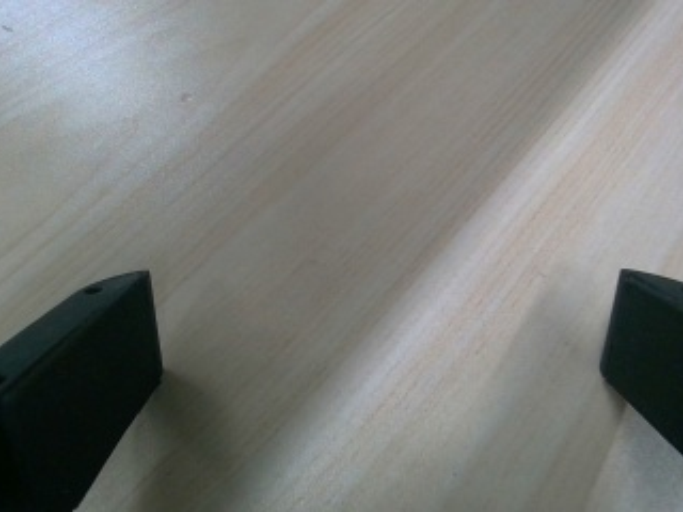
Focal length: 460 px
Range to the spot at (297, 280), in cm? 13.1 centimetres
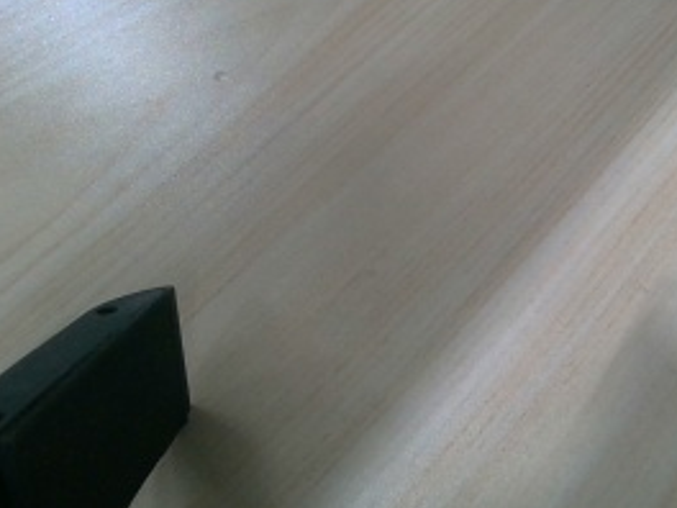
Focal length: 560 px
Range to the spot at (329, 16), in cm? 18.2 centimetres
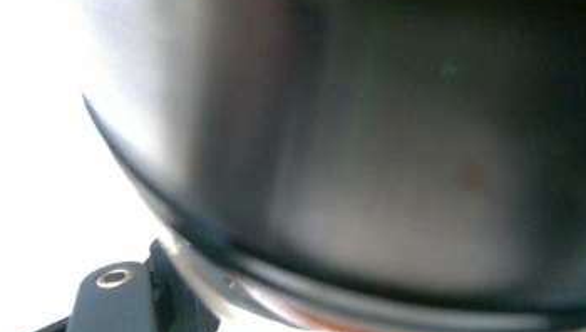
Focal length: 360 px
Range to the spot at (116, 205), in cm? 20.5 centimetres
